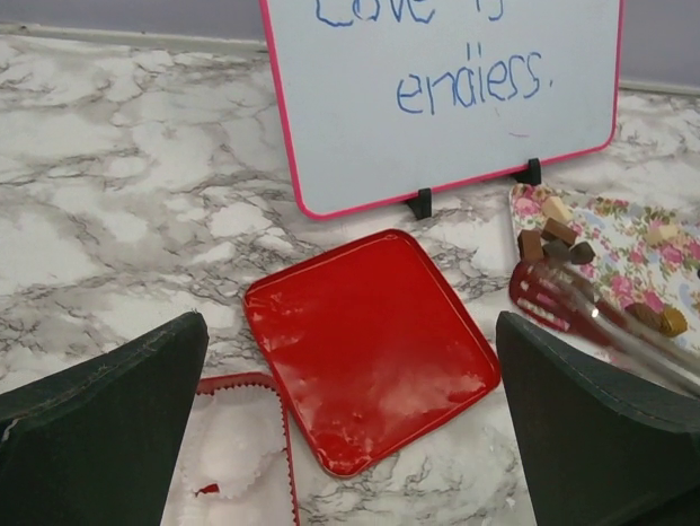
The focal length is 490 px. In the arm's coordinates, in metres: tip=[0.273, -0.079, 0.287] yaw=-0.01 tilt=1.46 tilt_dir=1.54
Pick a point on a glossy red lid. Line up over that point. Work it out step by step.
Glossy red lid: at (380, 356)
Where the gripper would land: (291, 468)
Offset right in the picture ≈ 0.073 m
Offset up in the picture ≈ 0.104 m
Picture right, in the arm's axes = (cos(yaw), sin(yaw)) = (cos(-0.01), sin(-0.01)) = (1.000, -0.010)
Picture up, in the arm's axes = (-sin(yaw), cos(yaw)) = (0.010, 1.000)
Move = offset right × picture right + offset up × picture up = 0.073 × (1.000, -0.010) + 0.104 × (0.010, 1.000) = (0.074, 0.103) m
New position = tip + move = (0.273, -0.079) + (0.074, 0.103) = (0.347, 0.024) m
Length of the move = √(0.074² + 0.103²) = 0.127 m
Lined up before moving (within 0.02 m)? 0.127 ≥ 0.02, so no
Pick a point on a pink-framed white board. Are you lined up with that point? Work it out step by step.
Pink-framed white board: at (446, 80)
Where the gripper would land: (291, 468)
Offset right in the picture ≈ 0.118 m
Offset up in the picture ≈ 0.353 m
Picture right, in the arm's axes = (cos(yaw), sin(yaw)) = (cos(-0.01), sin(-0.01)) = (1.000, -0.010)
Picture up, in the arm's axes = (-sin(yaw), cos(yaw)) = (0.010, 1.000)
Move = offset right × picture right + offset up × picture up = 0.118 × (1.000, -0.010) + 0.353 × (0.010, 1.000) = (0.122, 0.352) m
New position = tip + move = (0.273, -0.079) + (0.122, 0.352) = (0.395, 0.273) m
Length of the move = √(0.122² + 0.352²) = 0.373 m
Lined up (within 0.02 m)? 0.373 ≥ 0.02, so no
